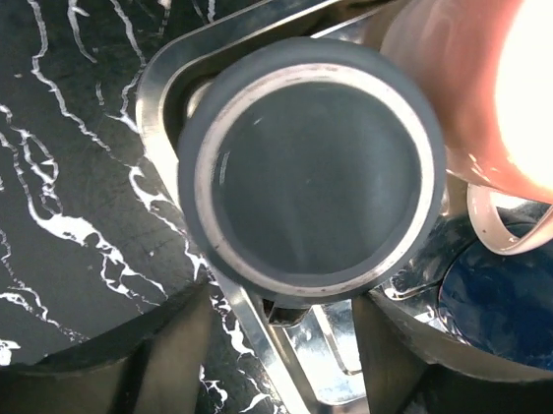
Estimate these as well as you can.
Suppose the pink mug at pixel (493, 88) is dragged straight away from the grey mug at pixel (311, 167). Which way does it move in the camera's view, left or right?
right
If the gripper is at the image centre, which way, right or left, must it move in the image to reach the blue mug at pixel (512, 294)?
right
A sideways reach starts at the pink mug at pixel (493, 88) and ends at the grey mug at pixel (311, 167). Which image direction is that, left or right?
left
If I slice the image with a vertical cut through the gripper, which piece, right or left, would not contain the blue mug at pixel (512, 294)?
left
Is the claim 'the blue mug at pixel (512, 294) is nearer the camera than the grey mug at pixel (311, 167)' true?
no
